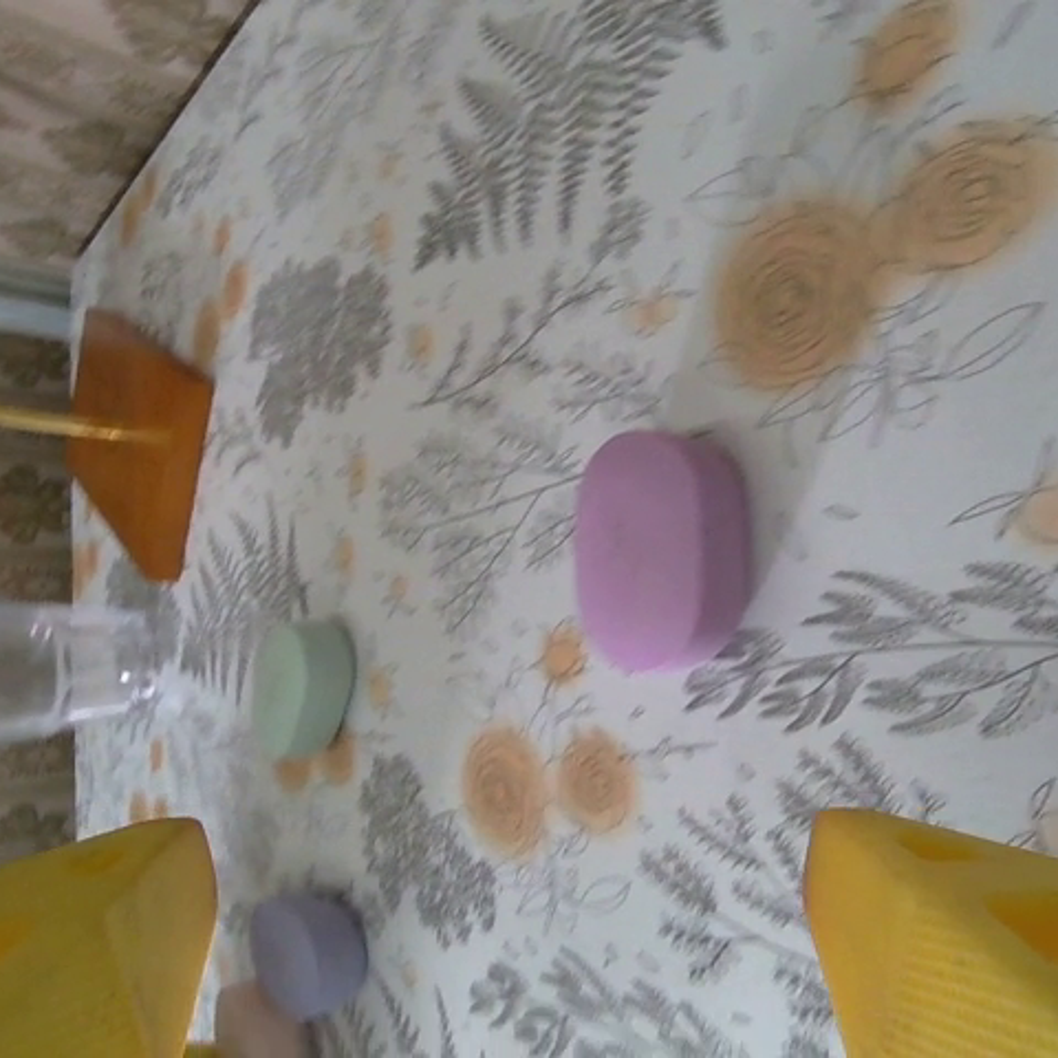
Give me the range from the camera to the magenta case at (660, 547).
About 0.201 m.
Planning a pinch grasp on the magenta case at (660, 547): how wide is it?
About 0.044 m across.
